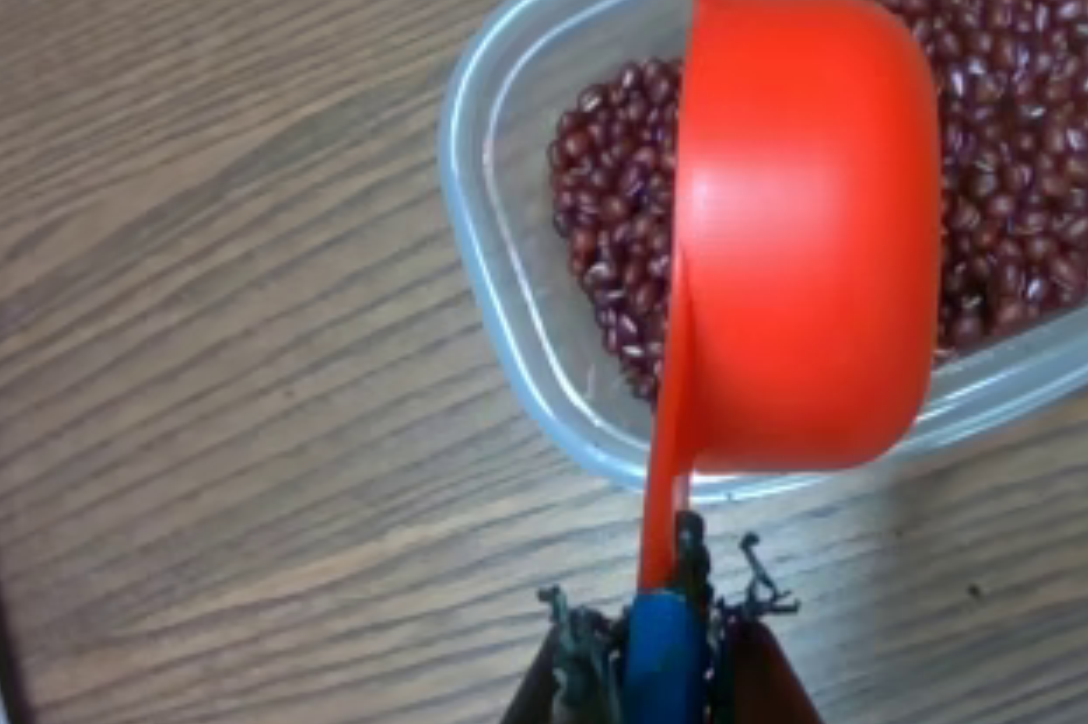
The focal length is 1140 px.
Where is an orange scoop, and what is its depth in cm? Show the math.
Location: (802, 271)
Endpoints: (674, 286), (936, 309)
Size in pixels = sqrt((936 - 674)**2 + (309 - 286)**2) = 263 px
True size ~ 2.6 cm
Depth = focal length * true size / size in pixels = 1140 * 2.6 / 263 = 11.3 cm
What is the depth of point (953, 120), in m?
0.25
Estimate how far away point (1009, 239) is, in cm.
24.5
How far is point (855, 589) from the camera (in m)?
0.28
